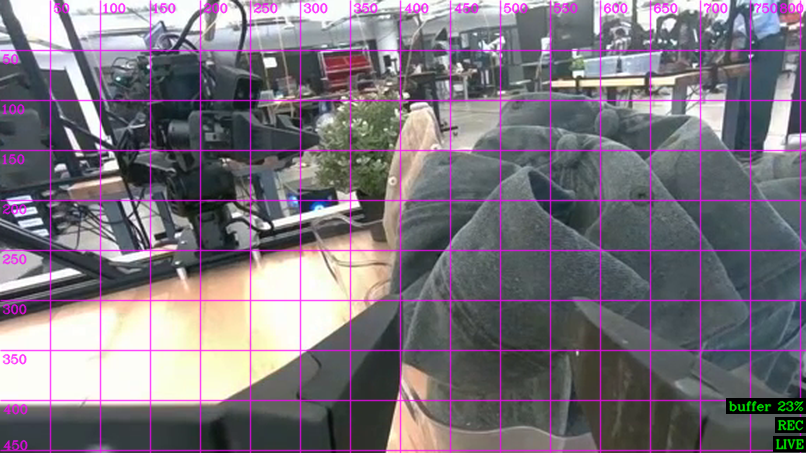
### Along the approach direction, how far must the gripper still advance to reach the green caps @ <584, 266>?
5 centimetres

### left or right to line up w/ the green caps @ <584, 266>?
right

